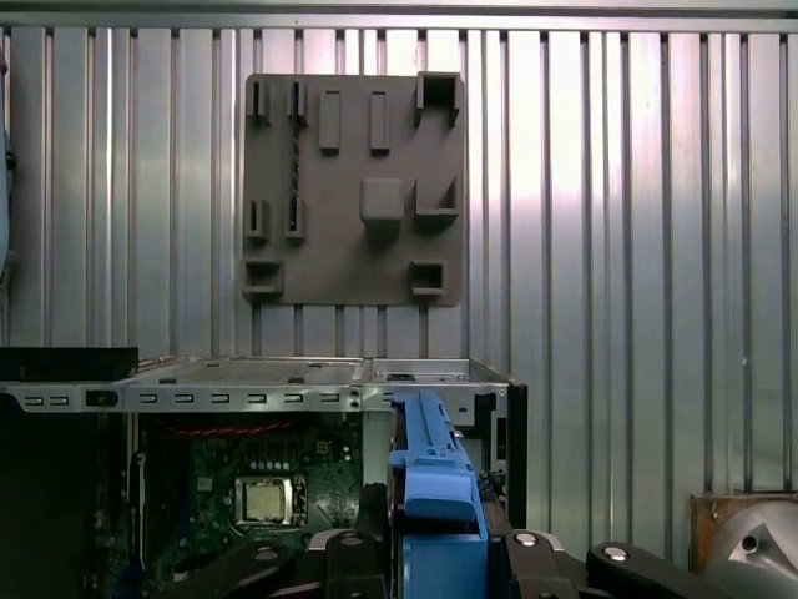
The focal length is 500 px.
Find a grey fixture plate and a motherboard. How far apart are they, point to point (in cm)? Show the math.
Grey fixture plate: at (352, 267), depth ≈ 46.1 cm
Motherboard: at (251, 493), depth ≈ 44.4 cm
Offset in the image plane ≈ 22.4 cm
Depth offset = 46.1 - 44.4 = 1.7 cm
Total distance = √(offset in the image plane² + depth offset²) = √(22.4² + 1.7²) = 22.5 cm
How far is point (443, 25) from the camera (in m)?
0.474
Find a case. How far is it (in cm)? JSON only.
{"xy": [251, 376], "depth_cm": 33.2}
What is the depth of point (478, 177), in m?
0.474
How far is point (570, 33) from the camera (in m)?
0.479
